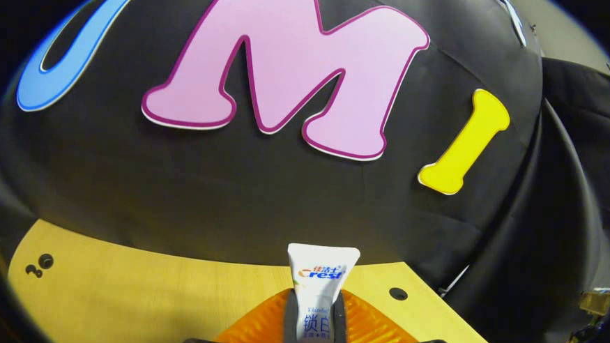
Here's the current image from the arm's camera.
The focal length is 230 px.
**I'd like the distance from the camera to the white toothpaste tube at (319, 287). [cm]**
10.4 cm

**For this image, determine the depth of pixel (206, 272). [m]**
0.380 m

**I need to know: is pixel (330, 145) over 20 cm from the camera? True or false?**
true

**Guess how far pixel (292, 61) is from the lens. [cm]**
25.2 cm

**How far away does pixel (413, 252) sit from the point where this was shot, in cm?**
56.7 cm

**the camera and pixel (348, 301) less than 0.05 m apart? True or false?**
false

